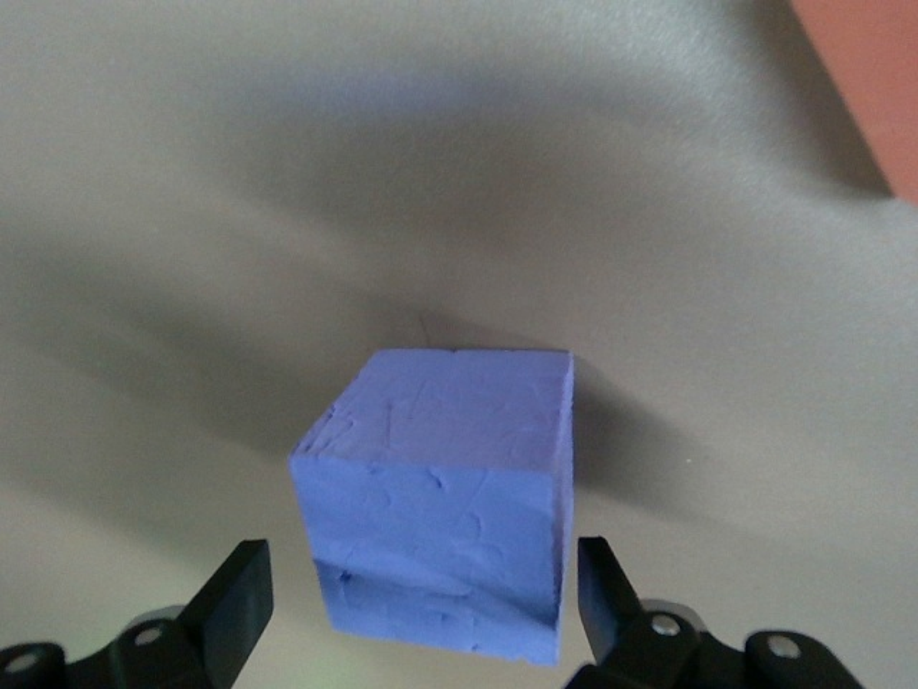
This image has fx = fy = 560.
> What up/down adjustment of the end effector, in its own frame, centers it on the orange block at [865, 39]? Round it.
13 cm up.
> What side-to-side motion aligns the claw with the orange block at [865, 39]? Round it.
10 cm right.
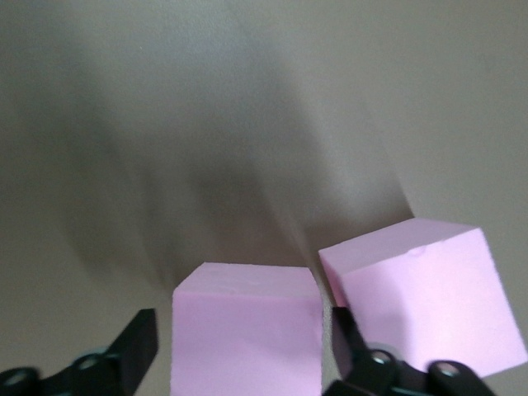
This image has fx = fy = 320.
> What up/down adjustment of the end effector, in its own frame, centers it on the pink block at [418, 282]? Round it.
3 cm up.
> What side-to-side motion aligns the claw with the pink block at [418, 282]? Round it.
7 cm right.
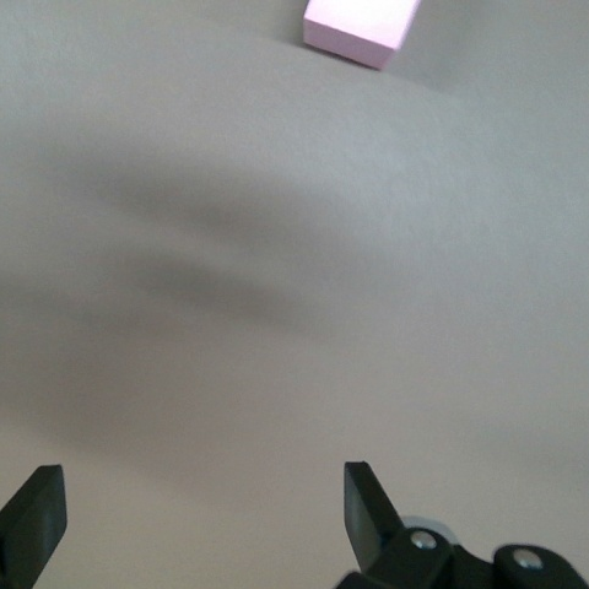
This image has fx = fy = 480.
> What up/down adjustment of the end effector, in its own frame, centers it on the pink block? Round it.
20 cm up.
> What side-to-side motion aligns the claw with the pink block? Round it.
9 cm right.
